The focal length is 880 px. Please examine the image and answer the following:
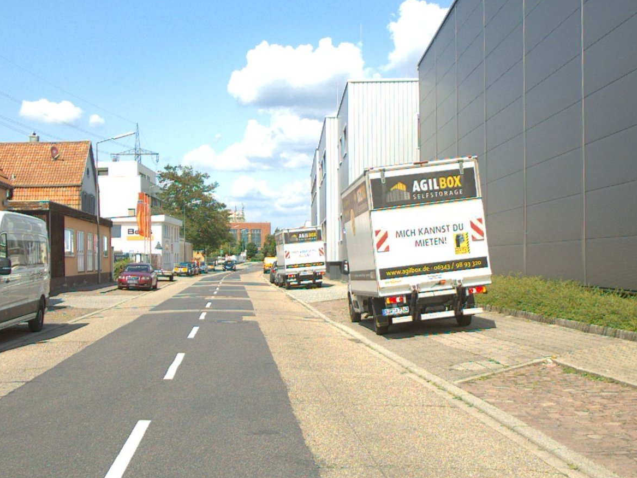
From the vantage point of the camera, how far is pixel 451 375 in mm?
12152

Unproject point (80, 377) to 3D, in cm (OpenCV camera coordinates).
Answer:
(-320, 177, 1164)

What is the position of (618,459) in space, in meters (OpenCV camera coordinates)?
(2.37, 1.66, 7.14)

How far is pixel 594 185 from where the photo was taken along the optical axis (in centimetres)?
1975

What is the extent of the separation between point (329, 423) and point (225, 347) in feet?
23.6

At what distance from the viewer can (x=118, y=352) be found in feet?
48.8

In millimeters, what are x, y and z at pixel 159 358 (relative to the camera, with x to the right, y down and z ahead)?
(-2461, 1761, 13521)

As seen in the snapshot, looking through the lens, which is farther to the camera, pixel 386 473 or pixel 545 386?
pixel 545 386

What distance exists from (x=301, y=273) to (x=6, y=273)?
108ft

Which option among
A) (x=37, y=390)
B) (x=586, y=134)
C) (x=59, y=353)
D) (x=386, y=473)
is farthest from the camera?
(x=586, y=134)

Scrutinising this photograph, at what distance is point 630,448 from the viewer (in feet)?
24.9

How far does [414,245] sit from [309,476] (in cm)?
1157

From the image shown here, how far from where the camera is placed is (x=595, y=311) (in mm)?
17022

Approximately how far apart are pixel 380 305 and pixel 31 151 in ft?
179

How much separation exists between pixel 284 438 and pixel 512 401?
336cm

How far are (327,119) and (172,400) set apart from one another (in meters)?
54.3

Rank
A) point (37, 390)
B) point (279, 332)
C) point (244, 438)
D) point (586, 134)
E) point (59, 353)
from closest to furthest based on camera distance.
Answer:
point (244, 438) < point (37, 390) < point (59, 353) < point (279, 332) < point (586, 134)

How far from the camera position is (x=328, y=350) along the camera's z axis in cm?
1558

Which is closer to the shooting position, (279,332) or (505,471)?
(505,471)

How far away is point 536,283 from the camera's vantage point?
22.2 meters

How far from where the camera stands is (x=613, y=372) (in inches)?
453

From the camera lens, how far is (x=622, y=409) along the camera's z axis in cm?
917

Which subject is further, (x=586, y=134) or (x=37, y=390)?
(x=586, y=134)
